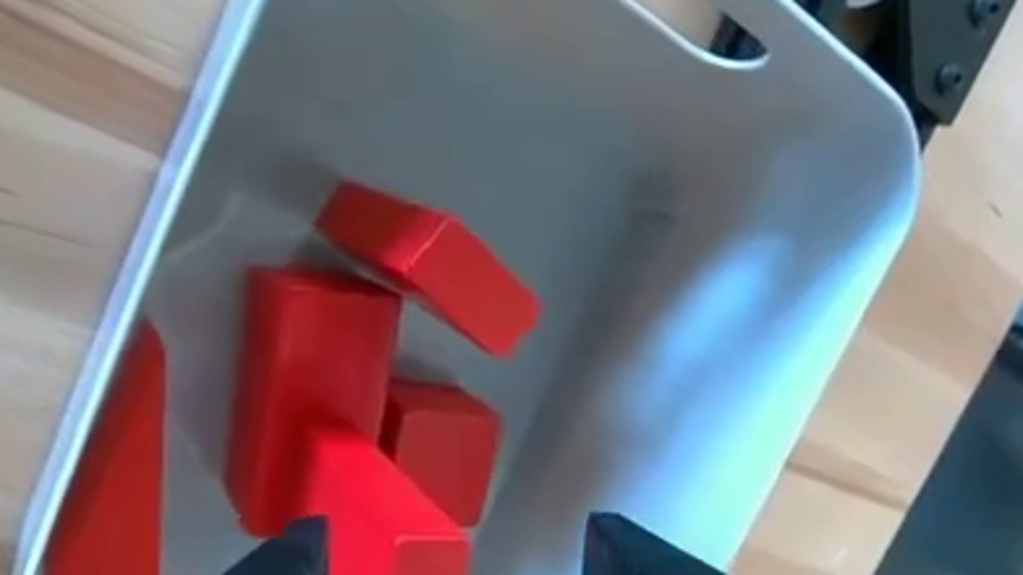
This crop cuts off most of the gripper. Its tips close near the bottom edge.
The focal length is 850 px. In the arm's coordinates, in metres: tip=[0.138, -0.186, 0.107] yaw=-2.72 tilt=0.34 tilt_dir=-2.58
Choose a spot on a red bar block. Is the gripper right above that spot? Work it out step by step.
Red bar block: pixel (396, 537)
Where the gripper would land: (295, 364)
Error right in the picture ≈ 0.003 m
Error up in the picture ≈ -0.017 m
Picture right, in the arm's axes = (cos(yaw), sin(yaw)) = (cos(-2.72), sin(-2.72)) = (-0.912, -0.409)
Picture up, in the arm's axes = (-sin(yaw), cos(yaw)) = (0.409, -0.912)
Move = error right × picture right + error up × picture up = 0.003 × (-0.912, -0.409) + (-0.017) × (0.409, -0.912) = (-0.010, 0.014) m
Target = tip + move = (0.138, -0.186) + (-0.010, 0.014) = (0.128, -0.172) m
Length of the move = √((-0.010)² + 0.014²) = 0.017 m
Lined up (within 0.02 m)? 0.017 < 0.02, so yes
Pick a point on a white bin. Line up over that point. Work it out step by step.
White bin: pixel (686, 184)
Where the gripper would land: (295, 364)
Error right in the picture ≈ 0.113 m
Error up in the picture ≈ 0.038 m
Picture right, in the arm's axes = (cos(yaw), sin(yaw)) = (cos(-2.72), sin(-2.72)) = (-0.912, -0.409)
Picture up, in the arm's axes = (-sin(yaw), cos(yaw)) = (0.409, -0.912)
Move = error right × picture right + error up × picture up = 0.113 × (-0.912, -0.409) + 0.038 × (0.409, -0.912) = (-0.088, -0.081) m
Target = tip + move = (0.138, -0.186) + (-0.088, -0.081) = (0.050, -0.267) m
Length of the move = √((-0.088)² + (-0.081)²) = 0.120 m
Already lined up (within 0.02 m)? 0.120 ≥ 0.02, so no
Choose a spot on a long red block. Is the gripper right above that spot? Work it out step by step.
Long red block: pixel (103, 568)
Where the gripper would land: (295, 364)
Error right in the picture ≈ -0.046 m
Error up in the picture ≈ -0.042 m
Picture right, in the arm's axes = (cos(yaw), sin(yaw)) = (cos(-2.72), sin(-2.72)) = (-0.912, -0.409)
Picture up, in the arm's axes = (-sin(yaw), cos(yaw)) = (0.409, -0.912)
Move = error right × picture right + error up × picture up = -0.046 × (-0.912, -0.409) + (-0.042) × (0.409, -0.912) = (0.025, 0.057) m
Target = tip + move = (0.138, -0.186) + (0.025, 0.057) = (0.163, -0.129) m
Length of the move = √(0.025² + 0.057²) = 0.062 m
Lined up (within 0.02 m)? 0.062 ≥ 0.02, so no
